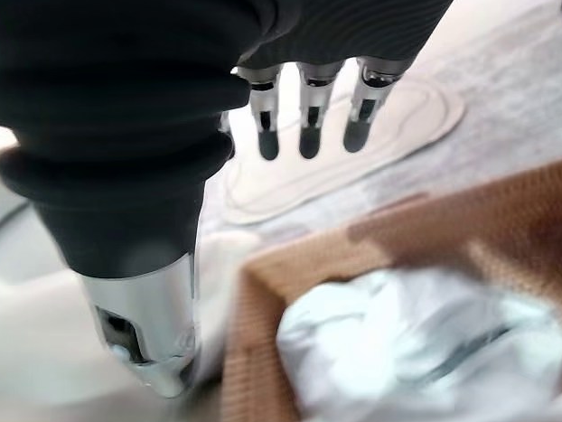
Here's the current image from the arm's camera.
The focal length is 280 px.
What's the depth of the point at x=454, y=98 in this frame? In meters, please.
That's 0.800 m.
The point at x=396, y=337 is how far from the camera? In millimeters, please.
About 264 mm from the camera.
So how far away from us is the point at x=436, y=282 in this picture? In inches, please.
Its depth is about 11.7 in.
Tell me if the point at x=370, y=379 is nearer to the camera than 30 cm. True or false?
True.
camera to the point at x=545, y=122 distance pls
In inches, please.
Estimated at 24.6 in.
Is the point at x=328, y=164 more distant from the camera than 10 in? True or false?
True.
